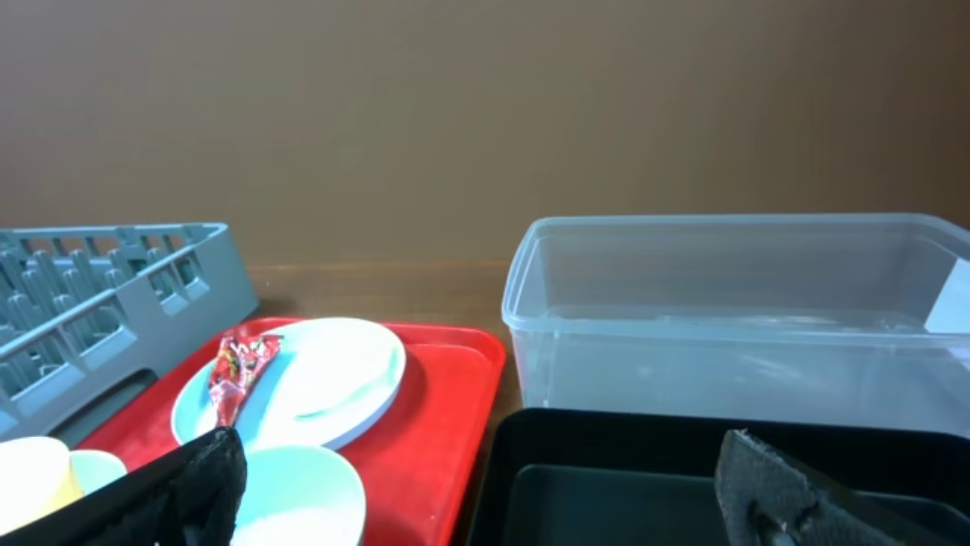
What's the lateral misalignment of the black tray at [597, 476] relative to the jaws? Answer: right 0.074 m
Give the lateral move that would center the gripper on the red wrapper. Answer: left 0.213 m
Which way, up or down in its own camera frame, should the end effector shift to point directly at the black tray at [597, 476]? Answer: down
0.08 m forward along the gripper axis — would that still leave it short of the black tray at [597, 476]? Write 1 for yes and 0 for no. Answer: 1
